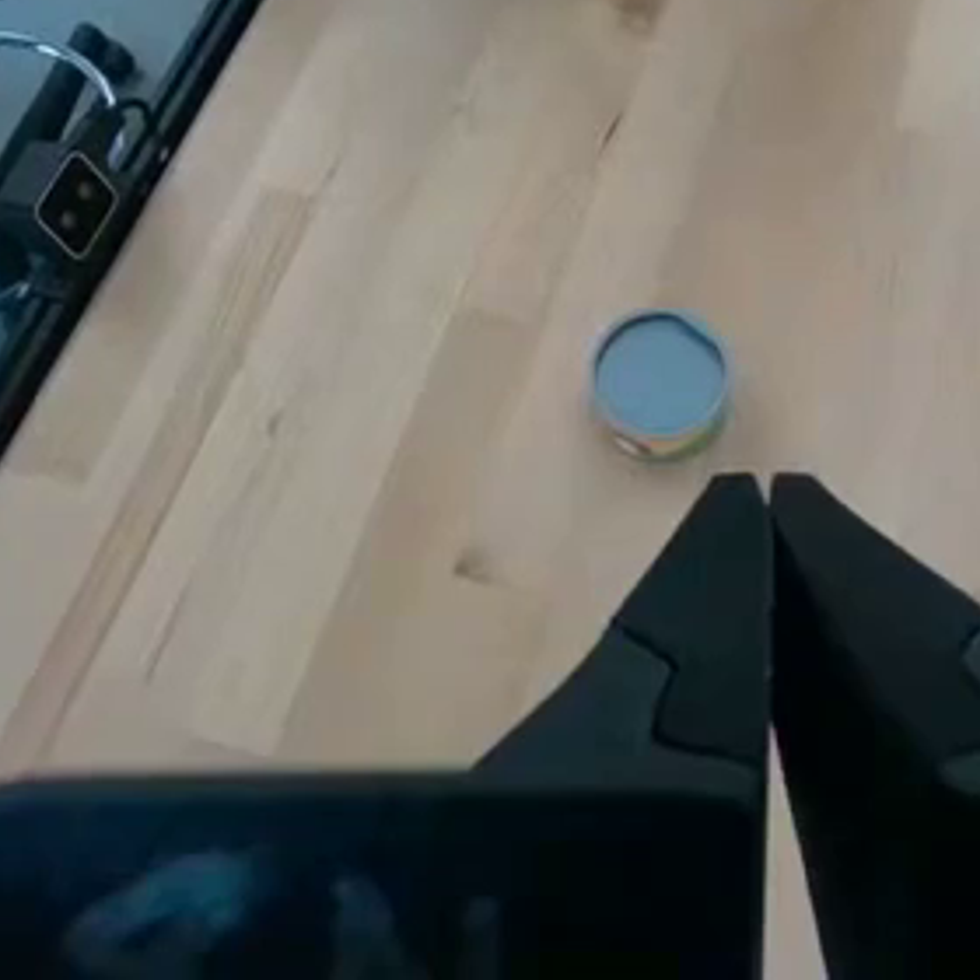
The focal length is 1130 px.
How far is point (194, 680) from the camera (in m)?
0.49
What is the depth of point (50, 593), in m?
0.52
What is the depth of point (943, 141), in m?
0.61
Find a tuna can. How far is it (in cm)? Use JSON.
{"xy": [663, 362], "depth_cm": 52.6}
